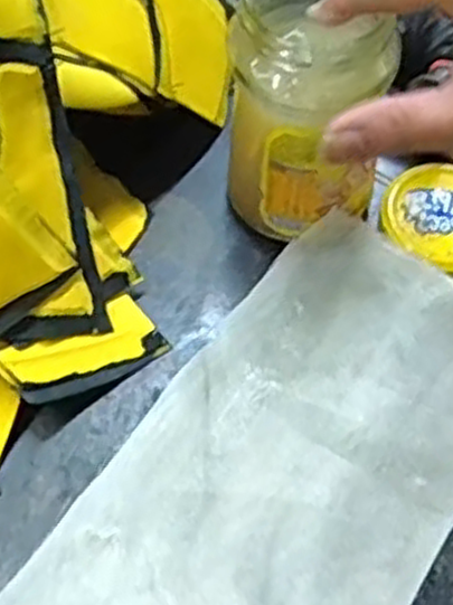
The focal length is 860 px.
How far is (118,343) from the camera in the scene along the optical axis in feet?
1.393

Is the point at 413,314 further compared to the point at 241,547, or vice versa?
the point at 413,314

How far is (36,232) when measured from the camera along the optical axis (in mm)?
390

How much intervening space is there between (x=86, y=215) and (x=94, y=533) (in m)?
0.152

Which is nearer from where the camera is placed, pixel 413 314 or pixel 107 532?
pixel 107 532

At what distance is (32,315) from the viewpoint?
402 millimetres

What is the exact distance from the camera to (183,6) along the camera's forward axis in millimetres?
472

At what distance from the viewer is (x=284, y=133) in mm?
403

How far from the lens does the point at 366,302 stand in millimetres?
444

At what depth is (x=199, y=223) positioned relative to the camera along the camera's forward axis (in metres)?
0.472

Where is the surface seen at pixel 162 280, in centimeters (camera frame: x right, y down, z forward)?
(-3.3, -1.2, 45.6)

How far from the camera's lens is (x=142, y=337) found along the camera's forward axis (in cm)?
43.1

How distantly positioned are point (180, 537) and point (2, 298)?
13.2 centimetres

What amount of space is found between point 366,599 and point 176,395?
131 mm

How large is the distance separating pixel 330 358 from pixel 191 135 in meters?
0.160

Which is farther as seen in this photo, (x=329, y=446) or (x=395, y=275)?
(x=395, y=275)

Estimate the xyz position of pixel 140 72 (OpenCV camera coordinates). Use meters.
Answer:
(-0.043, -0.115, 0.440)

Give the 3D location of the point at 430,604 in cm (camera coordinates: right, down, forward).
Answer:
(8.9, 13.2, 36.3)

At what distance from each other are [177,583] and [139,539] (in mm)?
26

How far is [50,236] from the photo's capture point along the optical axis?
39.7 centimetres

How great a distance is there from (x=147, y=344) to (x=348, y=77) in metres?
0.160
